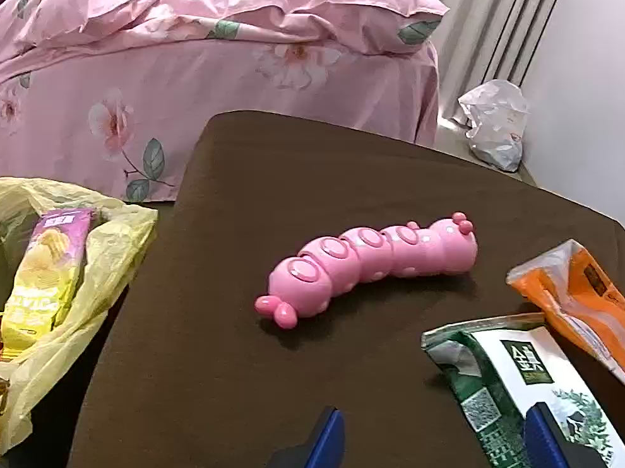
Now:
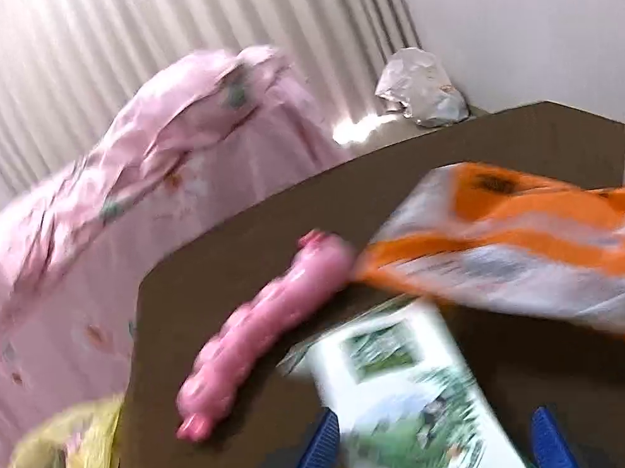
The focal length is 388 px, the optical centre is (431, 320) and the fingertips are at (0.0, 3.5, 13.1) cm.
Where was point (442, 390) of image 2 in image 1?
[578, 408]
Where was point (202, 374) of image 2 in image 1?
[311, 266]
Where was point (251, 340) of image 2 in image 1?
[366, 266]
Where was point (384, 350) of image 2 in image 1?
[533, 362]
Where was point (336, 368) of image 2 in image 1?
[503, 361]
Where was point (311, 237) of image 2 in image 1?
[459, 219]
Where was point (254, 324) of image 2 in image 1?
[377, 255]
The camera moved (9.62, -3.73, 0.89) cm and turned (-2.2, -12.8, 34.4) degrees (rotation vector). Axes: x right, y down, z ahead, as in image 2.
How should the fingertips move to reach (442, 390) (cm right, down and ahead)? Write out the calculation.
In image 1: (578, 408)
Lens distortion: small
Without the rotation = (578, 408) rotated by (2.2, 12.8, -34.4) degrees = (707, 266)
Disparity in x = 707 - 442 = 265 px
Pixels from centre = 707 - 431 = 276 px
Depth = (focal length × move right - pixels from centre × move ahead) / disparity = (388 × 9.62 - 276 × 0.89) / 265 = (3732.56 - 245.64) / 265 = 3486.92 / 265 = 13.2 cm
Right of the camera = (x - centre x) × depth / focal length = (442 - 431) × 13.2 / 388 = 0.4 cm
Down from the camera = (y - centre y) × depth / focal length = (390 - 320) × 13.2 / 388 = 2.4 cm
Offset = (right, down, depth) - fingertips = (0.4, 2.4, 13.2) - (0.0, 3.5, 13.1) = (0.4, -1.1, 0.1) cm
If I closed now, would that point be between the fingertips? maybe
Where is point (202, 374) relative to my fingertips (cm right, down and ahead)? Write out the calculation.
In image 1: (311, 266)
Lens distortion: too large to triangulate
Estimated depth ≈ 17.6 cm
Right of the camera ≈ -12.0 cm
Down from the camera ≈ 2.8 cm
Offset = (right, down, depth) - fingertips = (-12.0, 2.8, 17.6) - (0.0, 3.5, 13.1) = (-12.0, -0.7, 4.5) cm
If I closed now, would that point be between the fingertips? no
